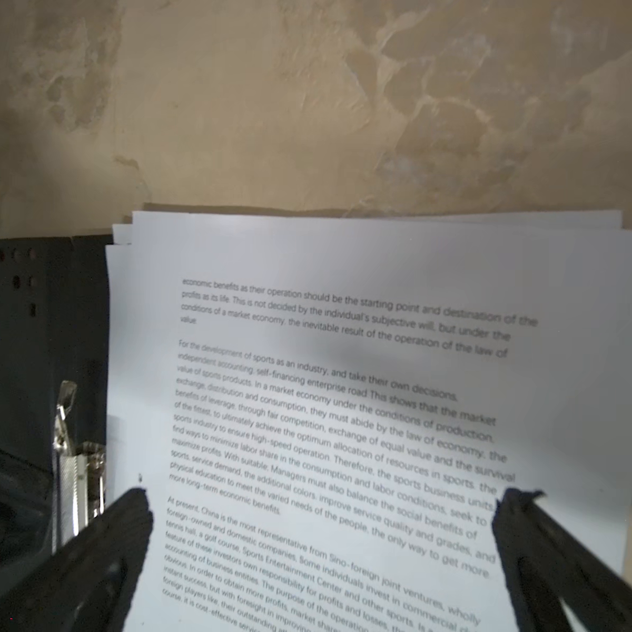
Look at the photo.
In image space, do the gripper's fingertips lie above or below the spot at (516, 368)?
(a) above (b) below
(b)

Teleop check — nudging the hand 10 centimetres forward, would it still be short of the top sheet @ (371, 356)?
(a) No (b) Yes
(a)

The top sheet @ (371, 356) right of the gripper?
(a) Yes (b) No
(a)

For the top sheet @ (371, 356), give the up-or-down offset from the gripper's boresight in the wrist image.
Up by 0.8 centimetres.

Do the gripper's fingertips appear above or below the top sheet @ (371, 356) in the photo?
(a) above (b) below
(b)

